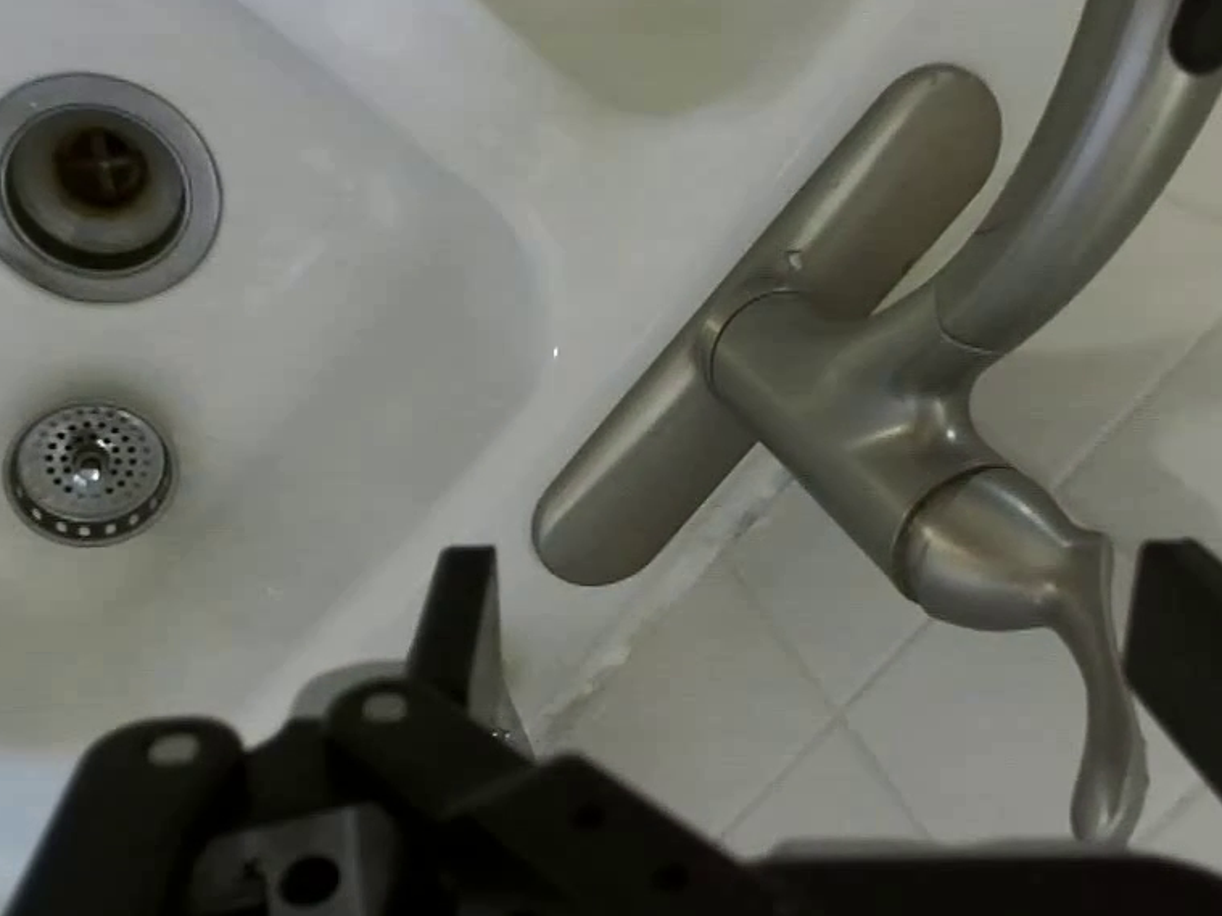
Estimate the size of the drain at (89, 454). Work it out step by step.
Real span ~ 7.3 cm
Endpoints: (89, 404), (89, 544)
Apparent span = 544 - 404 = 140 px
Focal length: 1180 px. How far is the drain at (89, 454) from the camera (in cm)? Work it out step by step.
Depth = focal length * real span / apparent span = 1180 * 7.3 / 140 = 61.5 cm
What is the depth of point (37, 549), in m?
0.61
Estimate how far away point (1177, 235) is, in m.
0.42
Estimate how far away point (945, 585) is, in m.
0.34
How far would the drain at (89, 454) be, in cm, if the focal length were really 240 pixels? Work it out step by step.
Depth = focal length * real span / apparent span = 240 * 7.3 / 140 = 12.5 cm
